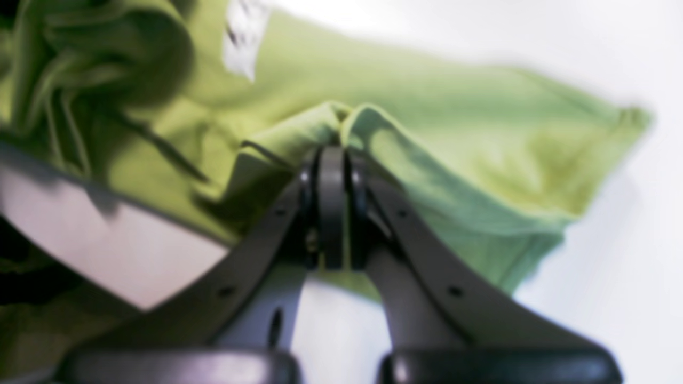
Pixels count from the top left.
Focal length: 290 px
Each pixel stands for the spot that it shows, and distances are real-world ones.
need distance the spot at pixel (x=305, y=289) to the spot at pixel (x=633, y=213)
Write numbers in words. Eight inches
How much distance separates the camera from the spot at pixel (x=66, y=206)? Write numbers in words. Seven inches
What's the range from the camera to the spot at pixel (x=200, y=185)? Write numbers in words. Six inches
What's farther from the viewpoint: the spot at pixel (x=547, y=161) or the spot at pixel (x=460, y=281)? The spot at pixel (x=547, y=161)
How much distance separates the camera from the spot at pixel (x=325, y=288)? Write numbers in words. Seven inches
